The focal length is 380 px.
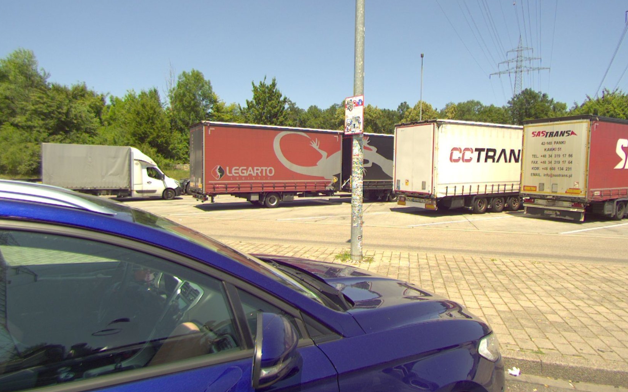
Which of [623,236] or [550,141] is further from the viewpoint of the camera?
[550,141]

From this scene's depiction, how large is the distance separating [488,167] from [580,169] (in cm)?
401

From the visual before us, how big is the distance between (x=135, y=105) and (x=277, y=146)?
2370 cm

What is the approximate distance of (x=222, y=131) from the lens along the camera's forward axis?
17.6 metres

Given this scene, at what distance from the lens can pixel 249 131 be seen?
1820cm

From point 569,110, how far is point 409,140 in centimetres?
3213

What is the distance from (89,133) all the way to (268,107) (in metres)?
18.7

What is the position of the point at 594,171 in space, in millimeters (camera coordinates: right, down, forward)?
(10939, -920, 14911)

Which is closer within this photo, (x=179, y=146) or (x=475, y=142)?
(x=475, y=142)

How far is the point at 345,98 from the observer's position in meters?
6.61

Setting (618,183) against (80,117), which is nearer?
(618,183)

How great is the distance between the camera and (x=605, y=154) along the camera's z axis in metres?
15.1

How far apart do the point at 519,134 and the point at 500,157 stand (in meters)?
2.06

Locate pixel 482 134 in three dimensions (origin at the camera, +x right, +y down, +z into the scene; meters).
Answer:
(7.67, -2.71, 17.34)

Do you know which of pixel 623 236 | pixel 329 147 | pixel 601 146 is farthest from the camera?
pixel 329 147

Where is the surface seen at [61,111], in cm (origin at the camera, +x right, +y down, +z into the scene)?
(-2438, -786, 3581)

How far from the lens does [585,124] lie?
1428 cm

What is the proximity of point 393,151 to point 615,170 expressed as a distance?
8.96 meters

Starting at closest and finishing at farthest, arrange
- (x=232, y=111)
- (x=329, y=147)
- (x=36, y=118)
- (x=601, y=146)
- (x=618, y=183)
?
(x=601, y=146) → (x=618, y=183) → (x=329, y=147) → (x=36, y=118) → (x=232, y=111)

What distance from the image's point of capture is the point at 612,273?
5983mm

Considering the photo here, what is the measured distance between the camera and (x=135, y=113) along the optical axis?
36.5 m

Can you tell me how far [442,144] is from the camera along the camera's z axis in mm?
16060

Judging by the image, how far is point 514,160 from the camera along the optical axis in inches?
741
